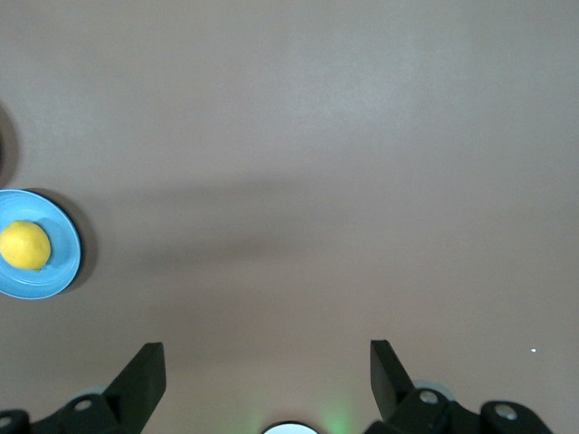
Between the spot at 526,400 and the lemon @ 24,245, which is further from where the shot was taken?
=> the spot at 526,400
Between the spot at 526,398 and the spot at 61,155, which is further from where the shot was taken?
=> the spot at 526,398
what's the real distance the lemon @ 24,245 to the spot at 128,267
=> approx. 16.1cm
Compute the norm of the vector from the spot at 61,155 to the spot at 526,400.
=> approx. 96.3cm
